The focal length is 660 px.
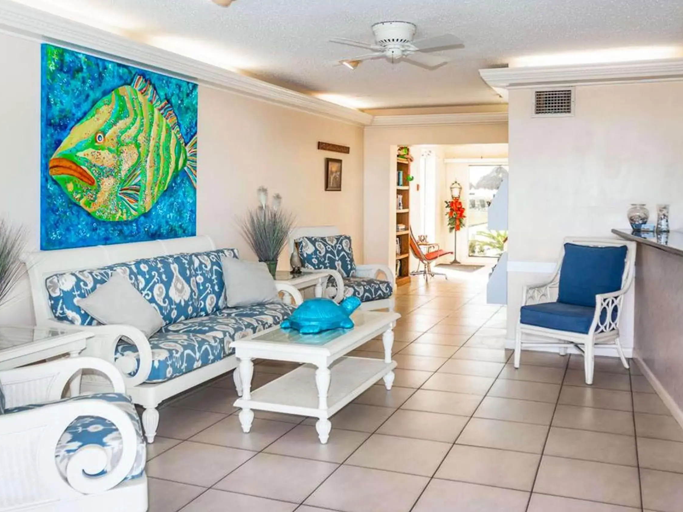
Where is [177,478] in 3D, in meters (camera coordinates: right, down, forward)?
(-0.74, 1.01, 3.05)

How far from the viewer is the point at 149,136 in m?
4.86

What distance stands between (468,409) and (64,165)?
288 centimetres

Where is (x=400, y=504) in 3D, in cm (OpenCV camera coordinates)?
(24, 104, 274)

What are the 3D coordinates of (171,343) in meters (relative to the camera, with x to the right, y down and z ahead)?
(-0.95, 0.49, 3.75)

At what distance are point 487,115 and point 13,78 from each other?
18.5ft

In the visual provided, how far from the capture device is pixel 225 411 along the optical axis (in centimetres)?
402

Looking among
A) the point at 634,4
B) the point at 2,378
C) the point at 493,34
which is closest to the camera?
the point at 2,378

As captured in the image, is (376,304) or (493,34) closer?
(493,34)

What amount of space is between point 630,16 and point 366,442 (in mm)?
3105

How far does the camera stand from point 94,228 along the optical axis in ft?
14.5

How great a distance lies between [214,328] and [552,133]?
126 inches

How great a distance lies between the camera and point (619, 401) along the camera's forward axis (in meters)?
4.09

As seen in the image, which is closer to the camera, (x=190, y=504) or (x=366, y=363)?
(x=190, y=504)

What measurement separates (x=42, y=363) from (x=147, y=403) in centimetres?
73

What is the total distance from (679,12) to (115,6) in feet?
11.4

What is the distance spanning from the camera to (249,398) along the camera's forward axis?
143 inches

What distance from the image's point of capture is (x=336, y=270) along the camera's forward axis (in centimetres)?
629

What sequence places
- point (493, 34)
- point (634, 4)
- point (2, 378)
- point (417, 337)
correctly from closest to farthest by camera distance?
point (2, 378) → point (634, 4) → point (493, 34) → point (417, 337)

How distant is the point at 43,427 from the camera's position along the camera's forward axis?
2144 mm

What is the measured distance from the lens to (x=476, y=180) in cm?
1299

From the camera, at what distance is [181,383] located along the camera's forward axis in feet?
12.2

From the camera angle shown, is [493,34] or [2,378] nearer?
[2,378]
